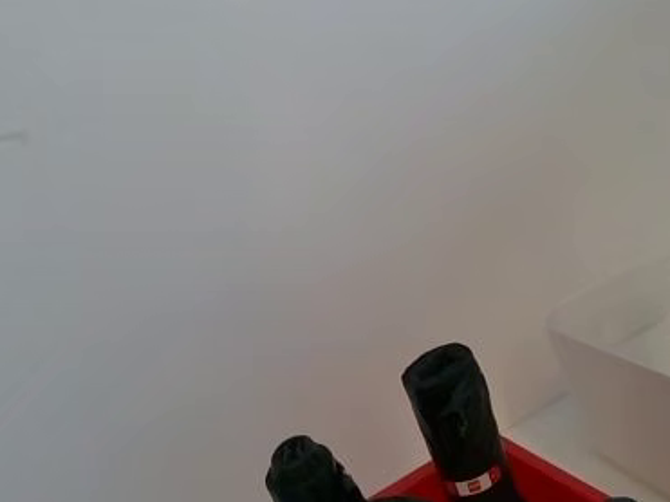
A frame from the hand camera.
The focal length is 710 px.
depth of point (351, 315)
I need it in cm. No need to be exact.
54 cm, roughly.
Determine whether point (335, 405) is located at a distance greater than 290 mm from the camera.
yes
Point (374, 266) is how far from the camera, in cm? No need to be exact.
Somewhere near 55 cm.
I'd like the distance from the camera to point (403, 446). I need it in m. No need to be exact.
0.58 m from the camera.
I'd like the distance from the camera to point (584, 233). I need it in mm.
Around 618 mm.
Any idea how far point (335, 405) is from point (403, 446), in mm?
~75 mm
